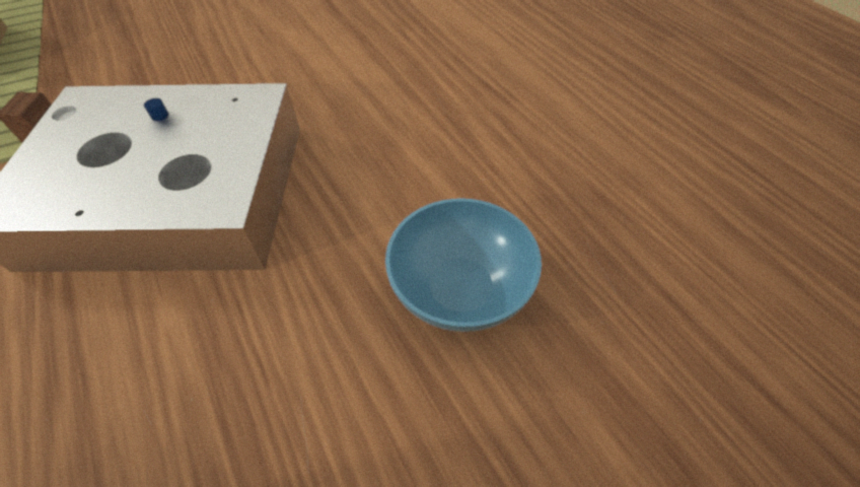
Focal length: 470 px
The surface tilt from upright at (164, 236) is 0 deg.
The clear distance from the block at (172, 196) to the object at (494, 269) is 10.0 cm.
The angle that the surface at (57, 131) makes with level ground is 0 deg.
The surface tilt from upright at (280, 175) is 0 deg.
